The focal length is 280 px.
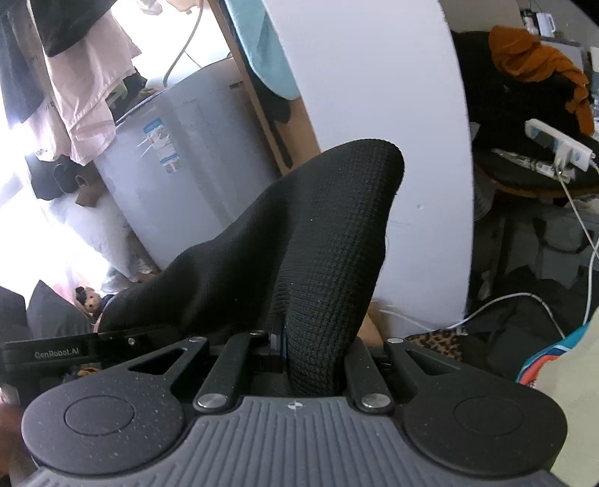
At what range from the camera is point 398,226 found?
478 millimetres

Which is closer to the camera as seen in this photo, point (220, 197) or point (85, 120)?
point (85, 120)

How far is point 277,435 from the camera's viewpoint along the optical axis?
4.6 centimetres

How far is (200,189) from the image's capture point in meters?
0.681

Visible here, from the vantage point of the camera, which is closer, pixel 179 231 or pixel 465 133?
pixel 465 133

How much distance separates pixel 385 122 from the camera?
36.4 centimetres

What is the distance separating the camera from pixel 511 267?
23.57 inches

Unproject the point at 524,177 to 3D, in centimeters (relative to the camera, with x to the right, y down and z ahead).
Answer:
(49.0, -16.7, 43.1)

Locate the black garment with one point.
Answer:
[318,239]

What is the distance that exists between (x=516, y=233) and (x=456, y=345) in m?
0.333

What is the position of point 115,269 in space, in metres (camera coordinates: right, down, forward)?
(-0.724, 0.058, 0.933)

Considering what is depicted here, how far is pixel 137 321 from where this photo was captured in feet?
0.689

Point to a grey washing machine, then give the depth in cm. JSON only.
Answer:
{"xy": [187, 165], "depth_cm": 63.8}

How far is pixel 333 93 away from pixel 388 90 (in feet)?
0.267

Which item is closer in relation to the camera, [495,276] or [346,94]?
[346,94]

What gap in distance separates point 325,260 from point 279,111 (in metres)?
0.730

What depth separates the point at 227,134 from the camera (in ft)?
2.370

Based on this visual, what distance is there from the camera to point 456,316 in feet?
1.900

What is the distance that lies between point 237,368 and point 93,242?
1084 millimetres
